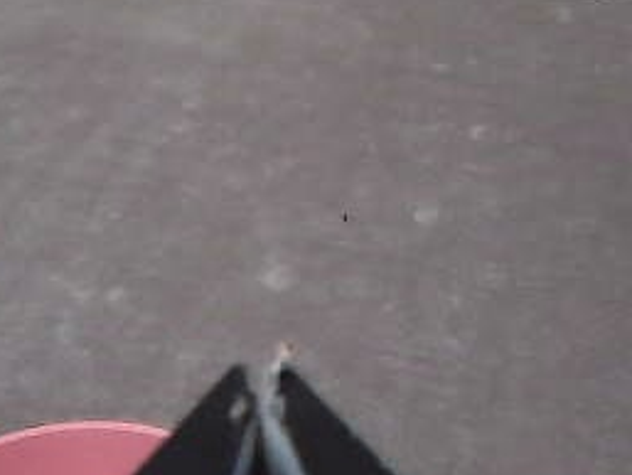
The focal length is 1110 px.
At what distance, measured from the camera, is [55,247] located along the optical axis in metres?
0.540

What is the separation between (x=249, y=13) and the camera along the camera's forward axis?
0.727 m

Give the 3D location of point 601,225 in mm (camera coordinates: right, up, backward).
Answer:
(140, 6, -556)

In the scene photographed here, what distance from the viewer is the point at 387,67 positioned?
0.673 metres

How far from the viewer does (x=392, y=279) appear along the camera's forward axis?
524 millimetres

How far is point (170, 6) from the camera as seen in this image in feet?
2.413

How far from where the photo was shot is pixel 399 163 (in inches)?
23.50

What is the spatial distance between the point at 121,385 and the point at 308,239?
4.94 inches

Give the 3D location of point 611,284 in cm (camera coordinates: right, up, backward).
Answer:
(13.6, -2.1, -52.3)

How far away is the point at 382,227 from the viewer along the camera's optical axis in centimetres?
55.4

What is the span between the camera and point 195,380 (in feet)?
1.554

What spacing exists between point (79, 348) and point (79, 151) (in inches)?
6.02

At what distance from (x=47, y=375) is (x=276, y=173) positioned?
0.573ft

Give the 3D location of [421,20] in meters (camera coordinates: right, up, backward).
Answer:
(0.069, 0.142, -0.722)

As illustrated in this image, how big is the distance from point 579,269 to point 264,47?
0.261 metres

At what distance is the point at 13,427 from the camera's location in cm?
45.3
